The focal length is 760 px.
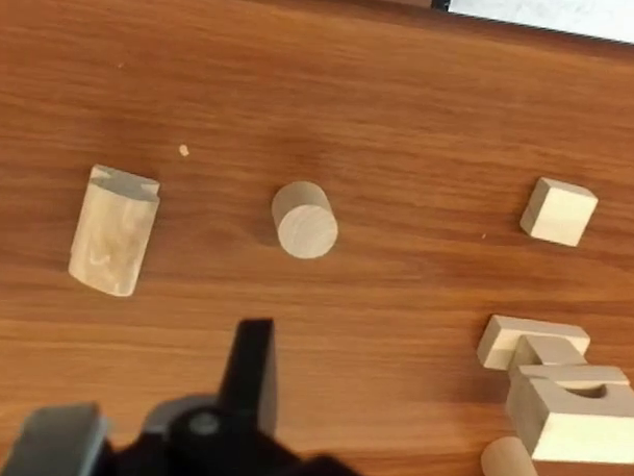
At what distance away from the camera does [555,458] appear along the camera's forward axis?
0.376 meters

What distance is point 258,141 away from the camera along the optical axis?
1.222 feet

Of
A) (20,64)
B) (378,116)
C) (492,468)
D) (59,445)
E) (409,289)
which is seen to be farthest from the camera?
(492,468)

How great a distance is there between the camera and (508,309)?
43.9 cm

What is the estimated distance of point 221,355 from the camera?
1.390 ft

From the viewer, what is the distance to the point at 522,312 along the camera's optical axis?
442mm

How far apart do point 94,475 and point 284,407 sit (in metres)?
0.352

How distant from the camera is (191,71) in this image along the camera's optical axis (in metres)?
0.354

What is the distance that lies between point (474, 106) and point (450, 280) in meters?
0.100

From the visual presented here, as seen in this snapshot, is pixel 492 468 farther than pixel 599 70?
Yes

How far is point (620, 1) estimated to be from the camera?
1.076m

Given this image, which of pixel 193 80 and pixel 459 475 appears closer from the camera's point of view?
pixel 193 80

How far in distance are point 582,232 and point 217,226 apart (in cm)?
19.4

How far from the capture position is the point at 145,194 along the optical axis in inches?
13.93

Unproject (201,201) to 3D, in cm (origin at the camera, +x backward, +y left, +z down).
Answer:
(-38.3, 5.7, -1.8)

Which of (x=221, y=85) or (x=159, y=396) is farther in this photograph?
(x=159, y=396)

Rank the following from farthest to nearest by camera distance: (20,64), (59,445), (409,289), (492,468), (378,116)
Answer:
(492,468), (409,289), (378,116), (20,64), (59,445)

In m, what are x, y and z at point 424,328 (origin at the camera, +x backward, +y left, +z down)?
(-0.436, -0.062, 0.052)

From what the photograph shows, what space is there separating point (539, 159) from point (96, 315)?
245 mm

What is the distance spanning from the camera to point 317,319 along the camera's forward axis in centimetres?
42.2

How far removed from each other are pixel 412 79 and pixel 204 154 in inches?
4.20

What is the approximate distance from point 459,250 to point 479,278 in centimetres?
2.3

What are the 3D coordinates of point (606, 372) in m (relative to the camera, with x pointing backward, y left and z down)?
(-0.407, -0.158, 0.073)
